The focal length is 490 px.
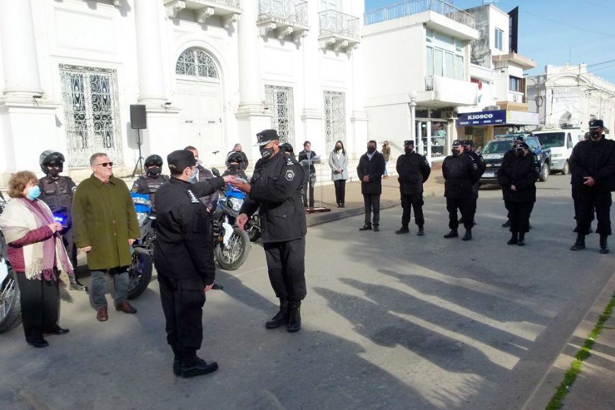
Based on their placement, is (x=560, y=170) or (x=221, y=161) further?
(x=560, y=170)

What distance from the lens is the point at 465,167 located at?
8.88 metres

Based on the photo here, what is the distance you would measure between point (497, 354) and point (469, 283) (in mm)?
2095

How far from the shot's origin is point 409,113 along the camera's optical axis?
2484cm

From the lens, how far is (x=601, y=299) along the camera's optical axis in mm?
5156

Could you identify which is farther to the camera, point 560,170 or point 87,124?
point 560,170

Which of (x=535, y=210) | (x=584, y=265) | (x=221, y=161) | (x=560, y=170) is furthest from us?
(x=560, y=170)

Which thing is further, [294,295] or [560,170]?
[560,170]

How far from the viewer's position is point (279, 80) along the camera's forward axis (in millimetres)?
19219

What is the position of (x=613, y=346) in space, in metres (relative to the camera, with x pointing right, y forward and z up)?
(2.45, 3.92, -1.13)

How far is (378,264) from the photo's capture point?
7262 millimetres

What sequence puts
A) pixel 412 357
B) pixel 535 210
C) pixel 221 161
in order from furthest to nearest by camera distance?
pixel 221 161, pixel 535 210, pixel 412 357

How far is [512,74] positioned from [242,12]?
1075 inches

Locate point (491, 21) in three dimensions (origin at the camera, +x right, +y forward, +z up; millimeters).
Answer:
(13013, 34625, 12965)

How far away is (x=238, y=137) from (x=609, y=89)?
5862cm

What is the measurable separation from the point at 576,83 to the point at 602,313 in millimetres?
53480

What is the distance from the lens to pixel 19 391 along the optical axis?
12.5 ft

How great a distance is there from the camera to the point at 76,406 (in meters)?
3.52

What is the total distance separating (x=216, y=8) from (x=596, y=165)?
12805mm

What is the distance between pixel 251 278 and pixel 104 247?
225 cm

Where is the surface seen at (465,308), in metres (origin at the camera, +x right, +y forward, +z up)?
(1.70, 5.26, -1.11)

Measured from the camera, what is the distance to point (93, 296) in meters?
5.29

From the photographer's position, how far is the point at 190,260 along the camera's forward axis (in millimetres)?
3766
